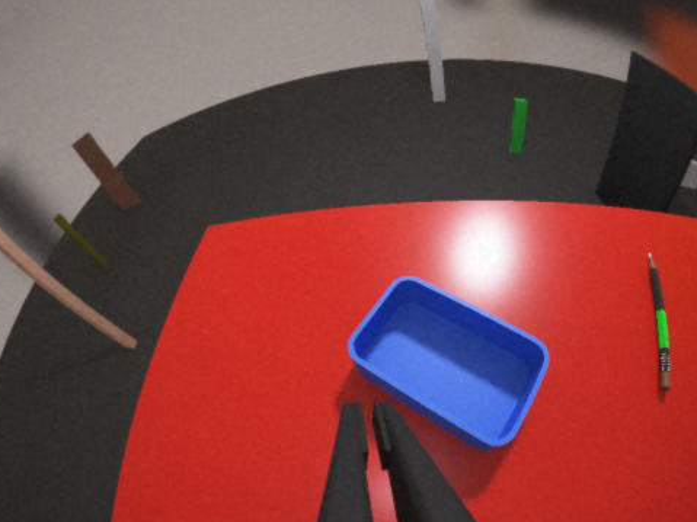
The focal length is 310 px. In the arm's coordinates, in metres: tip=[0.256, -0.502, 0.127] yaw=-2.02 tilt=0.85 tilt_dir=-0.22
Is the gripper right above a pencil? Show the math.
Pencil: at (661, 327)
Where the gripper would land if lowered straight down: (387, 440)
Gap right in the image ≈ 0.243 m
Gap up in the image ≈ 0.036 m
Image right, in the arm's axes = (cos(yaw), sin(yaw)) = (cos(-2.02), sin(-2.02)) = (-0.434, -0.901)
Image up, in the arm's axes = (-sin(yaw), cos(yaw)) = (0.901, -0.434)
Move = gap right × image right + gap up × image up = 0.243 × (-0.434, -0.901) + 0.036 × (0.901, -0.434) = (-0.073, -0.235) m
Target = tip + move = (0.256, -0.502) + (-0.073, -0.235) = (0.183, -0.737) m
Length of the move = √((-0.073)² + (-0.235)²) = 0.246 m
Lined up (within 0.02 m)? 0.246 ≥ 0.02, so no
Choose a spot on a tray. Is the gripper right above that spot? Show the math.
Tray: at (450, 361)
Where the gripper would land if lowered straight down: (387, 440)
Gap right in the image ≈ 0.048 m
Gap up in the image ≈ 0.049 m
Image right, in the arm's axes = (cos(yaw), sin(yaw)) = (cos(-2.02), sin(-2.02)) = (-0.434, -0.901)
Image up, in the arm's axes = (-sin(yaw), cos(yaw)) = (0.901, -0.434)
Move = gap right × image right + gap up × image up = 0.048 × (-0.434, -0.901) + 0.049 × (0.901, -0.434) = (0.023, -0.065) m
Target = tip + move = (0.256, -0.502) + (0.023, -0.065) = (0.279, -0.567) m
Length of the move = √(0.023² + (-0.065)²) = 0.069 m
Lined up (within 0.02 m)? 0.069 ≥ 0.02, so no
